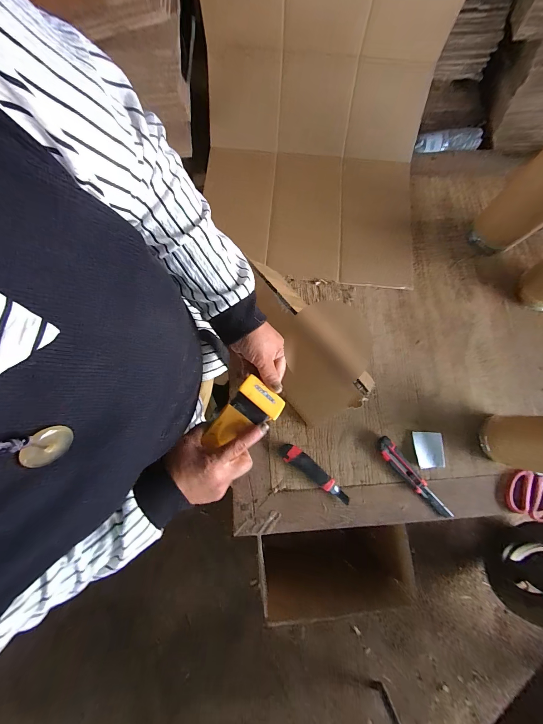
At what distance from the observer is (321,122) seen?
83.9 centimetres

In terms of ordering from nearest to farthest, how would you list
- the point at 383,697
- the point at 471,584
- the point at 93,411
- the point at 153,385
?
the point at 93,411, the point at 153,385, the point at 383,697, the point at 471,584

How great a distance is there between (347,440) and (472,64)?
950 millimetres

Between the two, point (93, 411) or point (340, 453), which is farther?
point (340, 453)

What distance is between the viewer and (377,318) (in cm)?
70.5

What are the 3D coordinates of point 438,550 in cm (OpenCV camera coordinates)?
(65.5, 74.1, 107.9)

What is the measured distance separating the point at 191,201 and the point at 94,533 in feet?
1.272

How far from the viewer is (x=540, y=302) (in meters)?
0.659

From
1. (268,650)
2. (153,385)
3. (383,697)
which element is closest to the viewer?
(153,385)

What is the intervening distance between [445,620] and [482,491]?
0.858m

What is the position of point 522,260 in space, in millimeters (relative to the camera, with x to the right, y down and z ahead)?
(655, -263, 720)

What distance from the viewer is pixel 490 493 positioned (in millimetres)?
607

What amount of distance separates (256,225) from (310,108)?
352 mm

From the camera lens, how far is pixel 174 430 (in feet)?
1.082

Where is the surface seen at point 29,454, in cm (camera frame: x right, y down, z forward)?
(-14.8, 5.7, 16.8)

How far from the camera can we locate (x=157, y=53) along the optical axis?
63.3 centimetres

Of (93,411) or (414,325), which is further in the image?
(414,325)

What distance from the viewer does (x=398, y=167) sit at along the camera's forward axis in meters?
0.774

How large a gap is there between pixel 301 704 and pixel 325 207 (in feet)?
5.966

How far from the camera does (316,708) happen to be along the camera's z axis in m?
1.066

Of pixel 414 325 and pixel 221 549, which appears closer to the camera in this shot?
pixel 414 325

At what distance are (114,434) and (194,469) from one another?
0.147 m

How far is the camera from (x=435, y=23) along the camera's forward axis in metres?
0.601
